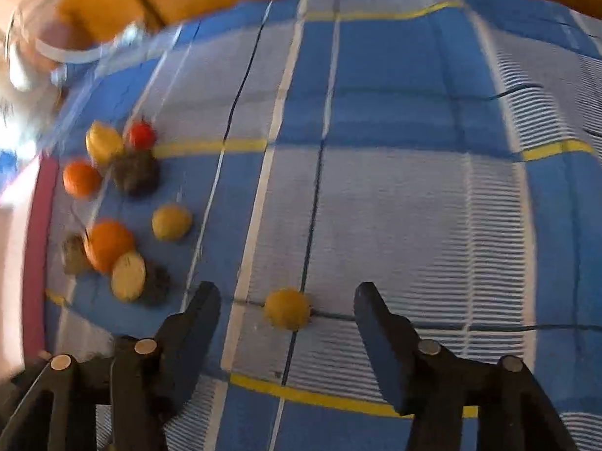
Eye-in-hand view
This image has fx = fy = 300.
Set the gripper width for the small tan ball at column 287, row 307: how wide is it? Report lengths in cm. about 2.7 centimetres
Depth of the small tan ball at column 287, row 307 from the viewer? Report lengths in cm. about 15.8 centimetres
